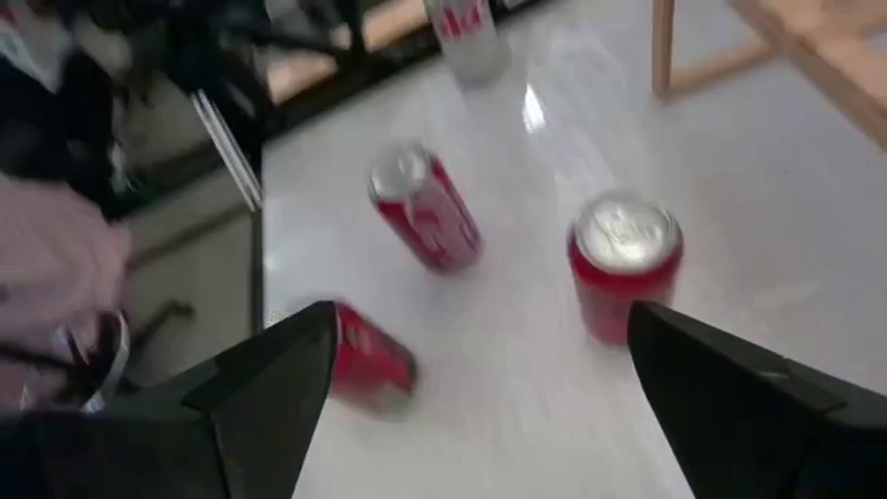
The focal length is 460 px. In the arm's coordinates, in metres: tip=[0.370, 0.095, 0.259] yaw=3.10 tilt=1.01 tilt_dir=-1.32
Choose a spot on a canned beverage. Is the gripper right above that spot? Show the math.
Canned beverage: pixel (627, 240)
Spot straight below the gripper: (616, 471)
Error right in the picture ≈ 0.040 m
Error up in the picture ≈ 0.099 m
Picture right, in the arm's axes = (cos(yaw), sin(yaw)) = (cos(3.10), sin(3.10)) = (-0.999, 0.042)
Picture up, in the arm's axes = (-sin(yaw), cos(yaw)) = (-0.042, -0.999)
Move = error right × picture right + error up × picture up = 0.040 × (-0.999, 0.042) + 0.099 × (-0.042, -0.999) = (-0.044, -0.097) m
Target = tip + move = (0.370, 0.095) + (-0.044, -0.097) = (0.326, -0.002) m
Distance to move = √((-0.044)² + (-0.097)²) = 0.107 m
Lined up (within 0.02 m)? 0.107 ≥ 0.02, so no
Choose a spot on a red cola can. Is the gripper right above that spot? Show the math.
Red cola can: pixel (374, 369)
Spot straight below the gripper: (616, 471)
Error right in the picture ≈ -0.145 m
Error up in the picture ≈ 0.064 m
Picture right, in the arm's axes = (cos(yaw), sin(yaw)) = (cos(3.10), sin(3.10)) = (-0.999, 0.042)
Picture up, in the arm's axes = (-sin(yaw), cos(yaw)) = (-0.042, -0.999)
Move = error right × picture right + error up × picture up = -0.145 × (-0.999, 0.042) + 0.064 × (-0.042, -0.999) = (0.142, -0.070) m
Target = tip + move = (0.370, 0.095) + (0.142, -0.070) = (0.512, 0.025) m
Distance to move = √(0.142² + (-0.070)²) = 0.158 m
Lined up (within 0.02 m)? 0.158 ≥ 0.02, so no
